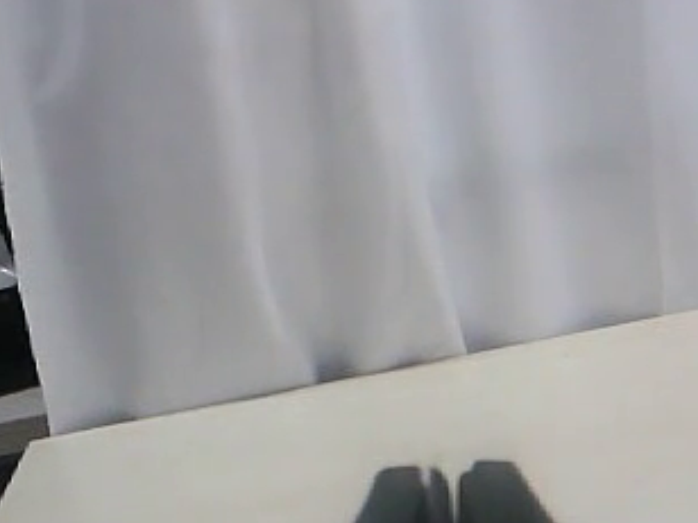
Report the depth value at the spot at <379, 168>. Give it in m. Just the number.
0.667
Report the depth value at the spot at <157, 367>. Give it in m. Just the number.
0.722
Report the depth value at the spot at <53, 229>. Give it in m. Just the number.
0.700
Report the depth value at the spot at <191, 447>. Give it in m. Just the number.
0.684
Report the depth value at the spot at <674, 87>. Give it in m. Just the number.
0.673
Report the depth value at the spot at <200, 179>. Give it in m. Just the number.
0.672
